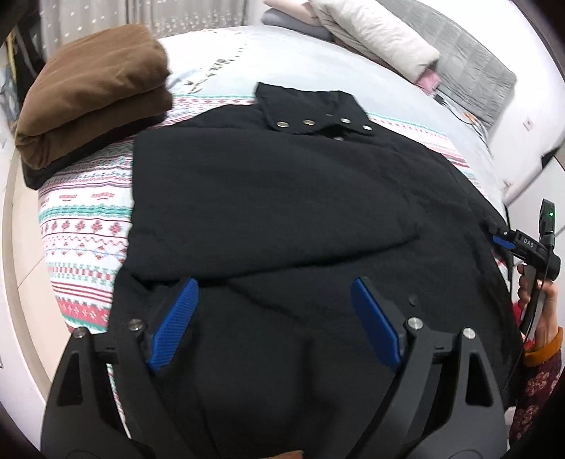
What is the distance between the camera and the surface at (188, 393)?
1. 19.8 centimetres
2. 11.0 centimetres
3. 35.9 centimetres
2.
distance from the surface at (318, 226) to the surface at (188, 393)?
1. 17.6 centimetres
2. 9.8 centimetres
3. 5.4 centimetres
1.
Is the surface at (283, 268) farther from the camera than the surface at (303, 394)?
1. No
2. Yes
2.
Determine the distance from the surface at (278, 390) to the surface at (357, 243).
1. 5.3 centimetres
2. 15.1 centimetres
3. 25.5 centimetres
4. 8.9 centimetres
2.
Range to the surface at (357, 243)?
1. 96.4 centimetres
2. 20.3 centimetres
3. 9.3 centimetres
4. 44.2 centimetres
2.
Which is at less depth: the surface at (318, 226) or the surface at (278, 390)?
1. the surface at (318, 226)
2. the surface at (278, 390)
2.
